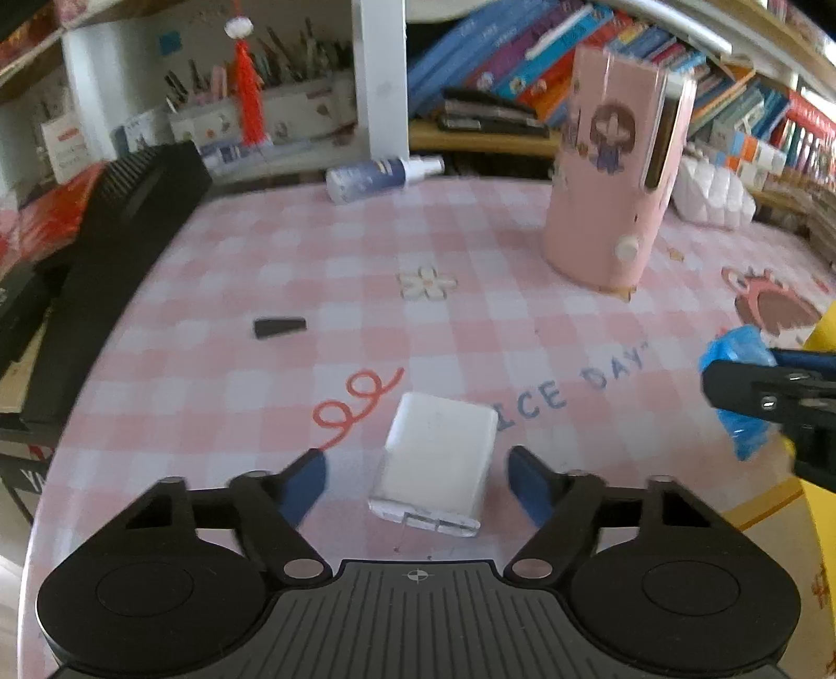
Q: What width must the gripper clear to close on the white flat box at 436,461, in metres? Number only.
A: 0.041
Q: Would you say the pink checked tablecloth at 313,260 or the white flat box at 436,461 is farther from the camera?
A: pink checked tablecloth
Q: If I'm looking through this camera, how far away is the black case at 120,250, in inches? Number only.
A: 9.8
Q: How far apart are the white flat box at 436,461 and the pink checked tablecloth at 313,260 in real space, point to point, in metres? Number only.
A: 0.194
